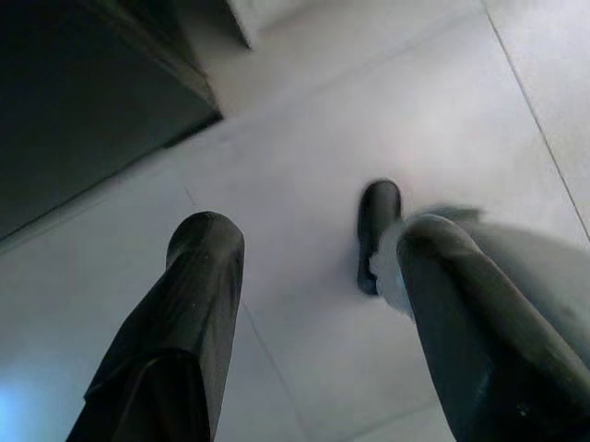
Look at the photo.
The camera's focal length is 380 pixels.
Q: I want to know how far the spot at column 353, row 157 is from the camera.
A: Roughly 60.6 cm
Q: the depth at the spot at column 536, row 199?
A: Roughly 60.2 cm
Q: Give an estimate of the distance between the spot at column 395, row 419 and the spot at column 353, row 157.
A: Roughly 46.0 cm
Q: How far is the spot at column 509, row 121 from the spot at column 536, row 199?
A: Roughly 13.3 cm
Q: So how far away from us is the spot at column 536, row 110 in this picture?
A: Roughly 58.9 cm
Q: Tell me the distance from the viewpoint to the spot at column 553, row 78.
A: Roughly 58.4 cm
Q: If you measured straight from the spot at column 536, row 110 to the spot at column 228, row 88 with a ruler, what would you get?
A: Roughly 49.0 cm
